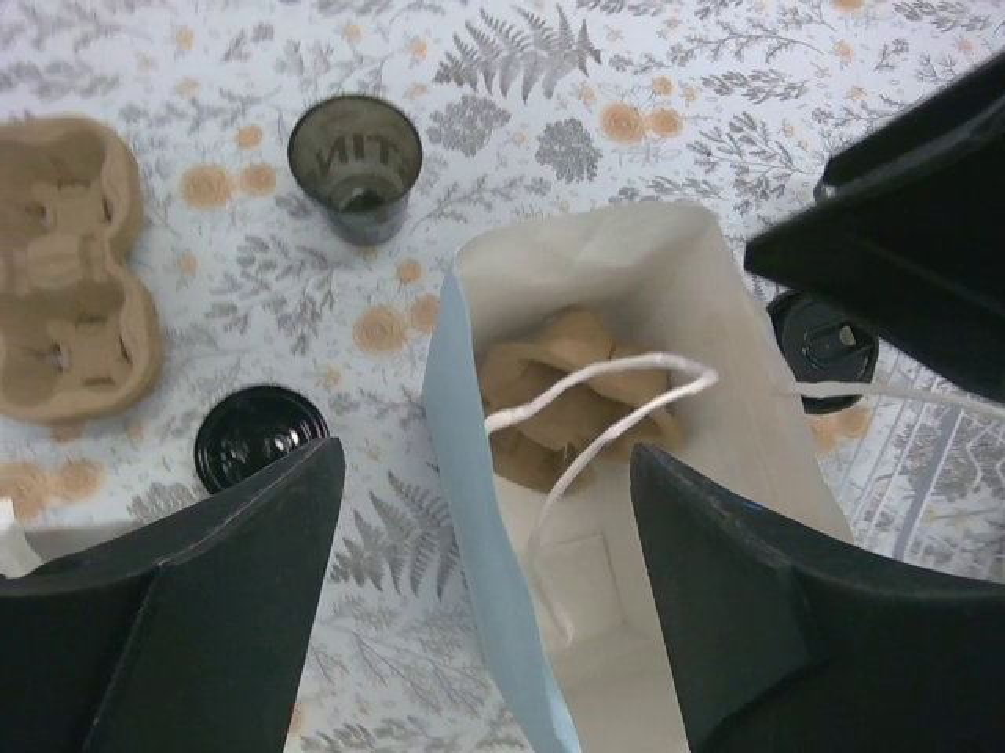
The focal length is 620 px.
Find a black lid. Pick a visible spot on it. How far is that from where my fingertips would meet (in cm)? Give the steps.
Where the fingertips would meet: pixel (484, 456), depth ≈ 14.9 cm
Black lid: pixel (263, 422), depth ≈ 43.4 cm
Forward = object depth − fingertip depth = 43.4 − 14.9 = 28.5 cm
Right of the fingertips ≈ -15.9 cm
Down from the fingertips ≈ 1.1 cm
Total distance = √(forward² + right² + down²) = √(28.5² + (-15.9)² + 1.1²) = 32.7 cm
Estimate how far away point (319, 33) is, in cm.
52.9
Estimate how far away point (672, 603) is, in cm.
11.7
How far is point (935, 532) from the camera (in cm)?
51.3
